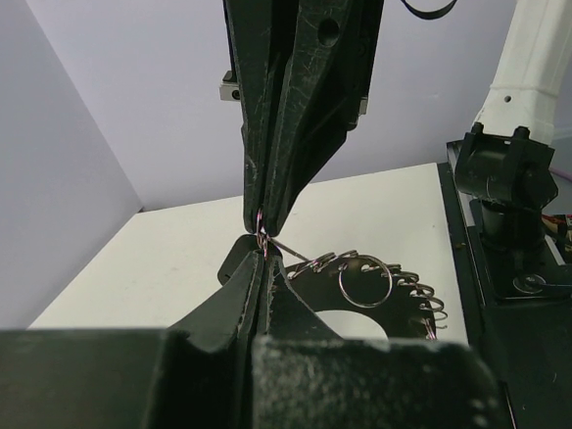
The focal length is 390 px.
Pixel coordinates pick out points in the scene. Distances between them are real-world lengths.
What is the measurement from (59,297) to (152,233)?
0.700 ft

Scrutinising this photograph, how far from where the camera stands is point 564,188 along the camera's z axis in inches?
21.23

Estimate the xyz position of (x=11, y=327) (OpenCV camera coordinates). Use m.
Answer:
(-0.474, 0.195, 0.646)

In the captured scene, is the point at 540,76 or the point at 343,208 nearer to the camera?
the point at 540,76

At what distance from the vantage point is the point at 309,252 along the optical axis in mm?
592

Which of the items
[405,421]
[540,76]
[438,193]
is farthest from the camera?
[438,193]

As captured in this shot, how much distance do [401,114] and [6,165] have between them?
2.370ft

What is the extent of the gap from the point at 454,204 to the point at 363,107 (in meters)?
0.441

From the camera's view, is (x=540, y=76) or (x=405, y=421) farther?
(x=540, y=76)

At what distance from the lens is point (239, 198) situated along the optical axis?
0.832 meters

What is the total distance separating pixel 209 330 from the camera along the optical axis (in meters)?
0.076

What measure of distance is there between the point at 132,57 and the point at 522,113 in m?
0.706

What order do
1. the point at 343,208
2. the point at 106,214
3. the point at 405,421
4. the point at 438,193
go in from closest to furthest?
the point at 405,421 < the point at 438,193 < the point at 343,208 < the point at 106,214

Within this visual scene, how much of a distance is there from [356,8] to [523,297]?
37.5 centimetres

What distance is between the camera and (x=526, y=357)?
1.161 feet

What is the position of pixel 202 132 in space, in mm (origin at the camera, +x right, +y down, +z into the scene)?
(-182, -178, 836)

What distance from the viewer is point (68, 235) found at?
2.544 feet

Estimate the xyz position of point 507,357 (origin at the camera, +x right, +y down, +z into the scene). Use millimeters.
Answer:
(208, 134, 360)

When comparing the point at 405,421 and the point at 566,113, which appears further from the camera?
the point at 566,113

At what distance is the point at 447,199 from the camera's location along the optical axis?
602 millimetres

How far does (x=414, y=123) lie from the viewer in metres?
0.727

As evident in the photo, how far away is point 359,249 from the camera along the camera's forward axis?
56.2 cm

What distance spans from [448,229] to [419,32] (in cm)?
33.7
